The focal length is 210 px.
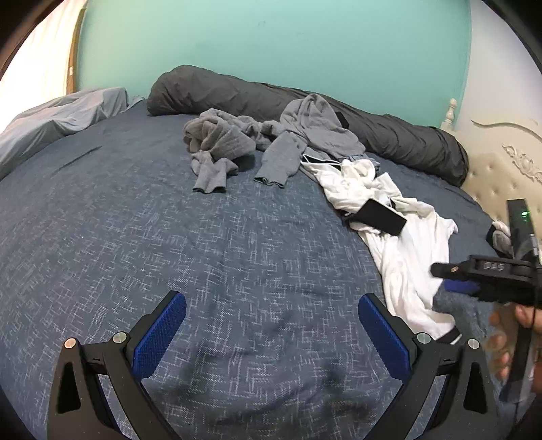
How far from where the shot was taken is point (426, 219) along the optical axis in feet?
1.379

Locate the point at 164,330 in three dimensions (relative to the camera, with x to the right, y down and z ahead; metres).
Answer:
(-0.049, 0.046, 0.079)

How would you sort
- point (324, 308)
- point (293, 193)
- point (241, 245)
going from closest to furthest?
1. point (324, 308)
2. point (241, 245)
3. point (293, 193)

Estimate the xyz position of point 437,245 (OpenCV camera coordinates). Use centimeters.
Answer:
(35.8, 3.2, 34.7)

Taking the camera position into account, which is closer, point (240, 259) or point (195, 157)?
point (240, 259)

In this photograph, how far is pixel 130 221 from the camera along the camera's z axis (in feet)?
0.767

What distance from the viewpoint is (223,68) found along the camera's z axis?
2.888ft

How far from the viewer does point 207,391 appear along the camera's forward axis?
0.397ft

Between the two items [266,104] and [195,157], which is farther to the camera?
[266,104]

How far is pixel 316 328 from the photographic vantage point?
0.196m

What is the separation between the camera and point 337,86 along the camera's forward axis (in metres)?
0.928

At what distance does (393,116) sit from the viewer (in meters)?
0.943

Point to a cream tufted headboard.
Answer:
(501, 175)

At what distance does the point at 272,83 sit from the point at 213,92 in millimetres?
402

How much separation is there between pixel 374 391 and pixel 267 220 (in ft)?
0.840

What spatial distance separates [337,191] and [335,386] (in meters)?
0.339

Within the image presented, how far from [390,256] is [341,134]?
57.9 centimetres

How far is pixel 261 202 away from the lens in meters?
0.336

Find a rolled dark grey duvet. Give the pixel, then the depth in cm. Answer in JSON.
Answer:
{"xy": [271, 97], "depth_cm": 77.2}
